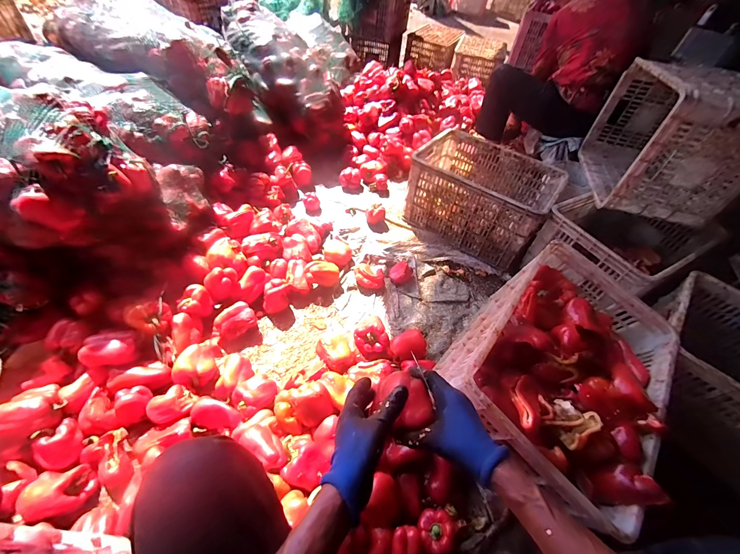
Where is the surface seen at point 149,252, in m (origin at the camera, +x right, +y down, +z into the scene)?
(-0.679, -0.076, 0.955)

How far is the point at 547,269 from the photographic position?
0.825 meters

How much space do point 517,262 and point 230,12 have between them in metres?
1.778

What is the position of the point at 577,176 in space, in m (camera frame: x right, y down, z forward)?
(0.901, -0.439, 1.349)

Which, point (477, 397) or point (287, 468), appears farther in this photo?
point (287, 468)

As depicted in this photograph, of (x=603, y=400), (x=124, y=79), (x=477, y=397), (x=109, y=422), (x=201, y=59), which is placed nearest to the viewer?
(x=477, y=397)

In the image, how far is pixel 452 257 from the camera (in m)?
1.258

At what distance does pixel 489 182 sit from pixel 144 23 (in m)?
1.463

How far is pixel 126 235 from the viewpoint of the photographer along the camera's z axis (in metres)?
0.907

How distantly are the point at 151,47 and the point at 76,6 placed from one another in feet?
1.085

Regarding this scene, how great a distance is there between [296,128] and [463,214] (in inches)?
35.14

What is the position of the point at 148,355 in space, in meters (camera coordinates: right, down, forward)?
(-0.585, 0.209, 0.819)

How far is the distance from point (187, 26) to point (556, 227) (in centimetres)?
160.9

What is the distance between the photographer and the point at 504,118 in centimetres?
185.3

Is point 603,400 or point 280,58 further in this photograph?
point 280,58

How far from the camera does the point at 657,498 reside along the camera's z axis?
0.502 meters

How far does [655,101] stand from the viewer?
1210 mm

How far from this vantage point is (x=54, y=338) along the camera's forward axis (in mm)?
855

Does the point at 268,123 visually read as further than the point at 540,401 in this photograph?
Yes

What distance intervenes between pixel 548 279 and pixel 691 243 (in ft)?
2.527

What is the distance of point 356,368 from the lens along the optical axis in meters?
0.860

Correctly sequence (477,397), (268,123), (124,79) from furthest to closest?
(268,123)
(124,79)
(477,397)

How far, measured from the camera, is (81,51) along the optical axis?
1.094 m
